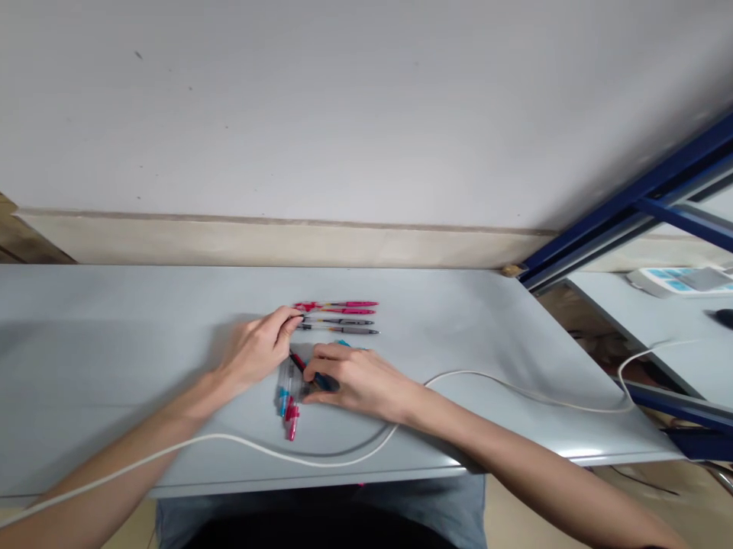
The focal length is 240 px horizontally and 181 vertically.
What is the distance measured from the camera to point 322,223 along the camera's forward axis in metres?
0.411

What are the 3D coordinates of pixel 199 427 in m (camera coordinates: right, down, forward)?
(-0.175, 0.215, 0.229)

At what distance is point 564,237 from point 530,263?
83 mm

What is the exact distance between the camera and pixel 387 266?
1.702ft

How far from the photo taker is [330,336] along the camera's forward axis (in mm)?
371

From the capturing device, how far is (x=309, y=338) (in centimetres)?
36.3

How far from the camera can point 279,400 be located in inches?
11.31

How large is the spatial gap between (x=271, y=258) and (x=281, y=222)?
0.345ft

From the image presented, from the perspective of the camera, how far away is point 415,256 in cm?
50.3

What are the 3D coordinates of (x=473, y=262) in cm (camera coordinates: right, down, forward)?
(21.4, -3.3, 55.1)

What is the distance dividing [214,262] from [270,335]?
0.988 ft

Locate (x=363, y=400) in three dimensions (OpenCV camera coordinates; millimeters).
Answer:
(-5, 174, 256)

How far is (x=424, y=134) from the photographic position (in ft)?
2.777

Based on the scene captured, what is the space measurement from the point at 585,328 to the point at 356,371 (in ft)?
3.890

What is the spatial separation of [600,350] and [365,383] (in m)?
1.358

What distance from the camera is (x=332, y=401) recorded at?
0.890 ft

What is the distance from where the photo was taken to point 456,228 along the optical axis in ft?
1.560
